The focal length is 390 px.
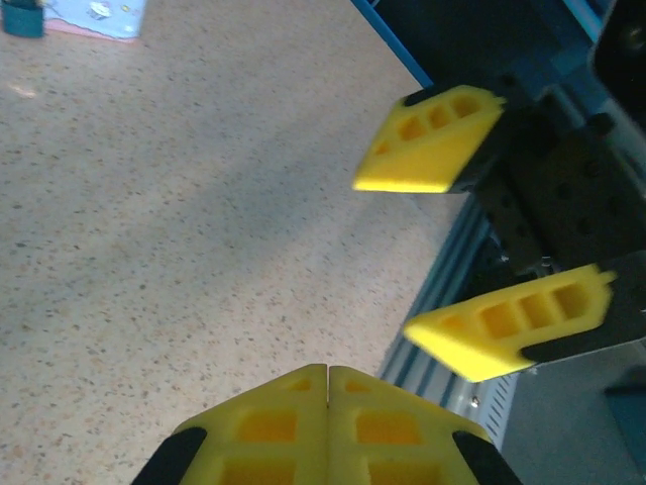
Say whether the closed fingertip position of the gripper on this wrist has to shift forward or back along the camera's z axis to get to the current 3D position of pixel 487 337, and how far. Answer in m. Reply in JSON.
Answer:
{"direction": "forward", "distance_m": 0.034}

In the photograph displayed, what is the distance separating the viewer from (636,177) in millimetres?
144

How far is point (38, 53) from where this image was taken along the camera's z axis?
294 mm

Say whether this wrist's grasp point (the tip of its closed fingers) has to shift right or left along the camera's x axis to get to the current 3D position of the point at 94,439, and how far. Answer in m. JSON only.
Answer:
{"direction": "left", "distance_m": 0.132}

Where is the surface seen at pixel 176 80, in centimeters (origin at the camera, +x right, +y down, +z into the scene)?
(-13.5, -14.8, 35.8)

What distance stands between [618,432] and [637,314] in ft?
1.959

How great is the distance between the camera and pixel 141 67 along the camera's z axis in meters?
0.342

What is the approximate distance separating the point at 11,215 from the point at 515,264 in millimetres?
294

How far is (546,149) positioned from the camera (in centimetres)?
16.7

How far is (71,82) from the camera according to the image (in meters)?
0.300

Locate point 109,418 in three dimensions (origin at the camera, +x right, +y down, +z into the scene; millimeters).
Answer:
(-126, 105, 230)

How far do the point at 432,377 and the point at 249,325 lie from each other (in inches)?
7.93

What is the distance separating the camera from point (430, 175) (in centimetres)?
17.6

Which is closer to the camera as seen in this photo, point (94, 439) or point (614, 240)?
point (614, 240)

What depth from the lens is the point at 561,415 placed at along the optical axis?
19.43 inches

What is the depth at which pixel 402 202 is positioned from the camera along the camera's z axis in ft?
1.566

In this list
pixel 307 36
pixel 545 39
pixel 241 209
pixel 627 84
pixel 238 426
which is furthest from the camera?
pixel 545 39

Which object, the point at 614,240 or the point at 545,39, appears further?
the point at 545,39

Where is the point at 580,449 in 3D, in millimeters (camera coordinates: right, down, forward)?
(324, 260, 488)

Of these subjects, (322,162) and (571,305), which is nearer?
(571,305)

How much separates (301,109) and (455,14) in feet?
1.161

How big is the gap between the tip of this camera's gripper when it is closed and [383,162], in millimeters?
94

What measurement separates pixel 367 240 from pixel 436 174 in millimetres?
241

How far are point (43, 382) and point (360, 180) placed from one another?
8.30 inches

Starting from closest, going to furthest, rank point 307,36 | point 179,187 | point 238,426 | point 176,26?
point 238,426
point 179,187
point 176,26
point 307,36

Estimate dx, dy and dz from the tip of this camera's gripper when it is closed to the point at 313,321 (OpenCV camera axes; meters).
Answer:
(-0.009, 0.034, 0.245)

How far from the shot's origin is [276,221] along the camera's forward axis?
358 mm
